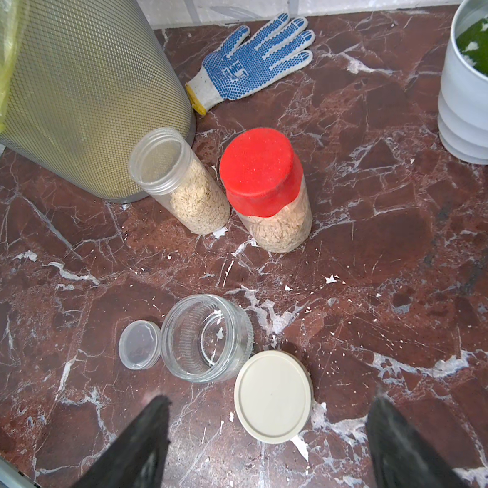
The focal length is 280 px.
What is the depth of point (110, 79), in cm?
30.1
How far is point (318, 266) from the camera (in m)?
0.328
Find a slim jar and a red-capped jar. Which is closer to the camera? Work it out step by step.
Slim jar: at (179, 169), depth ≈ 28.1 cm
Red-capped jar: at (263, 179), depth ≈ 22.9 cm
Comparison: 22.9 < 28.1
Answer: red-capped jar
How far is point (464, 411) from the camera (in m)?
0.251
